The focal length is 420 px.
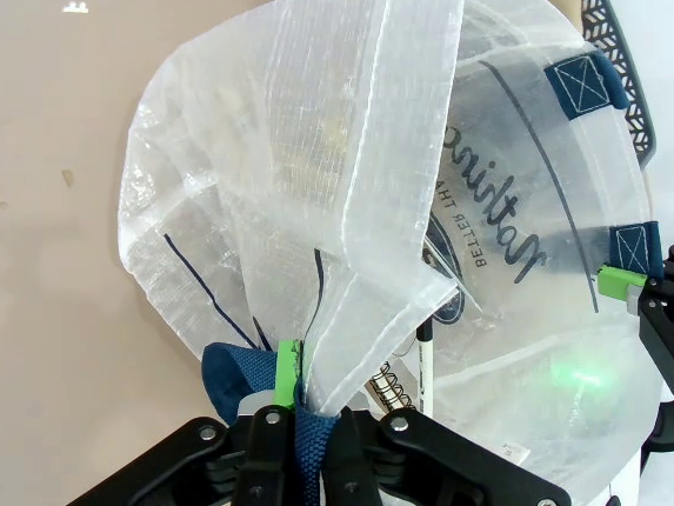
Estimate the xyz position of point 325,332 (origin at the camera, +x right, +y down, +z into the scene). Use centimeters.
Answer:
(-0.3, 2.3, 12.2)

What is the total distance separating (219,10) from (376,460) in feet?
1.138

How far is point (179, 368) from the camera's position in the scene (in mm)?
300

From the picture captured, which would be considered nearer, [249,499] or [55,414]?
[249,499]

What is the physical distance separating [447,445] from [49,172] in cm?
30.2

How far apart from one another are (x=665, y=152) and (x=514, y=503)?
4.450ft

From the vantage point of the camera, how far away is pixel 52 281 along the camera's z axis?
25.6cm

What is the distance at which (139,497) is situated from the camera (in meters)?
0.074

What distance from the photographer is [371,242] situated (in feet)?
0.379

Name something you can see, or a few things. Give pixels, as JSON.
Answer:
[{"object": "dark navy woven handle", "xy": [240, 380]}]

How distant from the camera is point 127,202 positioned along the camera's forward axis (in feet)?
0.901

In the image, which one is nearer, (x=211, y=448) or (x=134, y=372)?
(x=211, y=448)

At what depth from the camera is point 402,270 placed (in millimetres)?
108

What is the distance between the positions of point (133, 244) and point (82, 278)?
0.151 ft

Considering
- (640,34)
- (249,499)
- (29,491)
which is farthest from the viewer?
(640,34)

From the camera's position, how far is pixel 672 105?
34.93 inches

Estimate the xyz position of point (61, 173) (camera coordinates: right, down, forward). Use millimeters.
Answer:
(-198, -59, 258)

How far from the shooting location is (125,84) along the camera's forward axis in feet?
0.909
